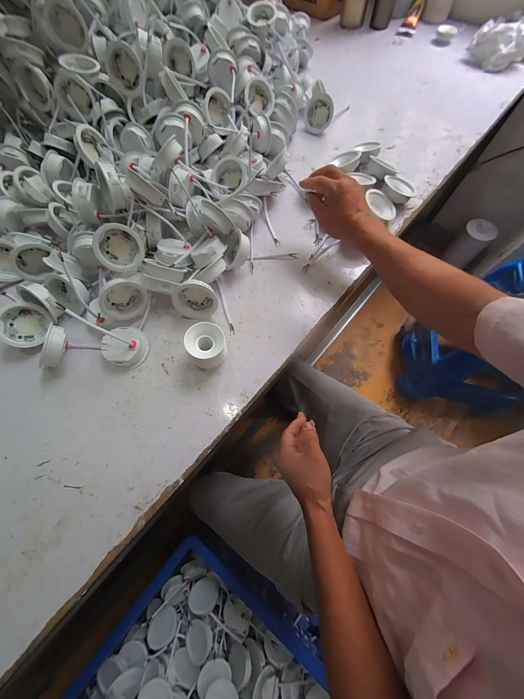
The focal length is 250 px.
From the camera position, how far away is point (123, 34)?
1.830 ft

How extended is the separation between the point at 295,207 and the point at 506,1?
3.414 ft

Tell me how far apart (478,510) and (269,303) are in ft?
1.19

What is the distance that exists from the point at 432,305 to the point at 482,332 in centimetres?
7.3

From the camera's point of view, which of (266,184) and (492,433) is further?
(492,433)

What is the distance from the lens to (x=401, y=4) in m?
0.85

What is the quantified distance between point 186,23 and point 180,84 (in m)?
0.23

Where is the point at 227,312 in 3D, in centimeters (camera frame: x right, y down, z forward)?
(-6.1, -6.5, 44.3)

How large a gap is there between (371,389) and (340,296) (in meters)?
0.83

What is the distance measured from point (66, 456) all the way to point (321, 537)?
365 mm

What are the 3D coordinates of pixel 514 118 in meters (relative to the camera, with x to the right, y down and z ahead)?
(0.894, -0.819, 0.907)

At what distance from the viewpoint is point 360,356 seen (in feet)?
3.92

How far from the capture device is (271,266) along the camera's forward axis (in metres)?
0.48

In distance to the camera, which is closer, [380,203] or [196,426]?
[196,426]

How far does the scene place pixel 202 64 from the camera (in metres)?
0.55

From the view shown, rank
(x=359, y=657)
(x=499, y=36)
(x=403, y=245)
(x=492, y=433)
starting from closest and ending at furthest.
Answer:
(x=359, y=657), (x=403, y=245), (x=499, y=36), (x=492, y=433)

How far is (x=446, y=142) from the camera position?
0.61 m

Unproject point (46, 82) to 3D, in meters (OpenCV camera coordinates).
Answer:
(-0.436, -0.538, 0.504)

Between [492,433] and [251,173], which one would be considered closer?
[251,173]

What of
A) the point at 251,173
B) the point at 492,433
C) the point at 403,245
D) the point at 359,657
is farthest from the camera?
the point at 492,433

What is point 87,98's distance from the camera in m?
0.53

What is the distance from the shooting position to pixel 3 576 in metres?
0.31

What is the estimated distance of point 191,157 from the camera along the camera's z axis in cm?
51.9
